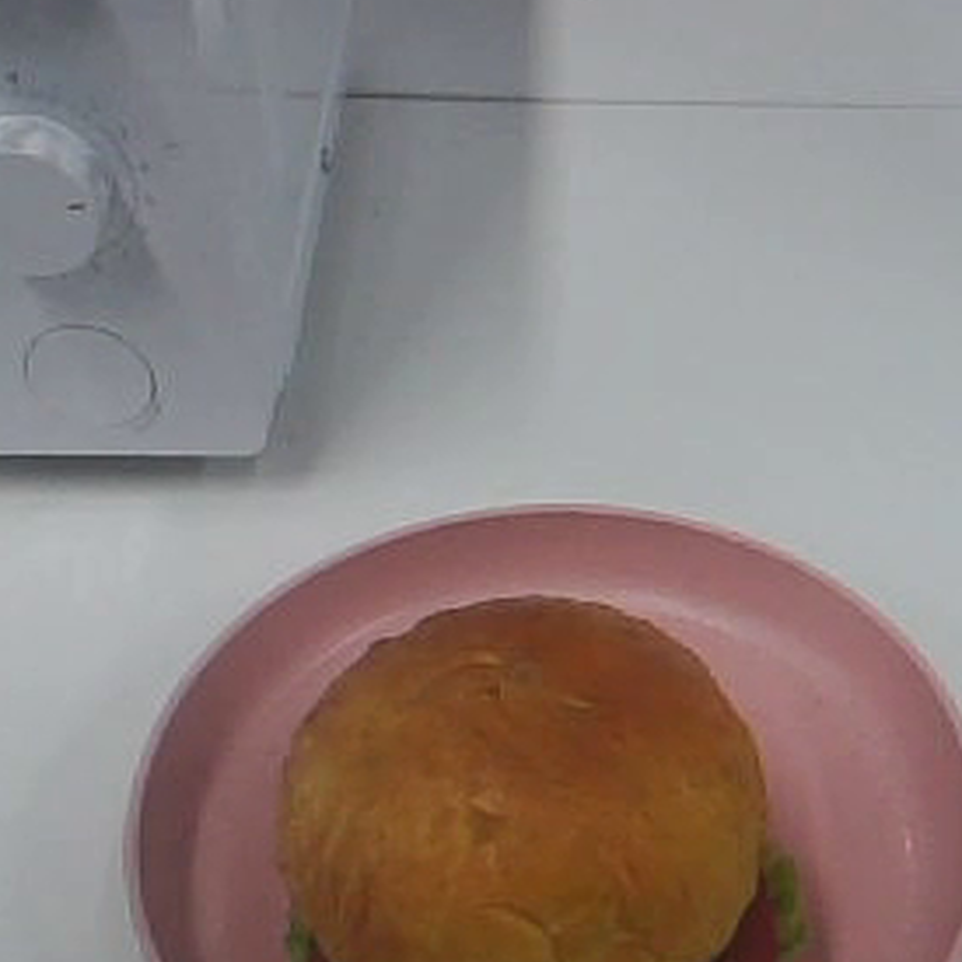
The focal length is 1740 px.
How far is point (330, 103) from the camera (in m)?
0.654
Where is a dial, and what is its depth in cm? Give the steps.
Location: (36, 194)
Edge pixels: (33, 117), (33, 278)
Apparent size = 278 − 117 = 161 px
Actual size ≈ 4.0 cm
Depth = focal length × actual size ÷ apparent size = 1740 × 4.0 ÷ 161 = 43.2 cm
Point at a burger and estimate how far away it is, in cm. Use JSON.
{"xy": [540, 886], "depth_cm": 33.0}
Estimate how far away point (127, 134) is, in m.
0.442
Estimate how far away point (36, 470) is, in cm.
53.9
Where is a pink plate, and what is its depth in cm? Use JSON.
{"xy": [869, 753], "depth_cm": 45.8}
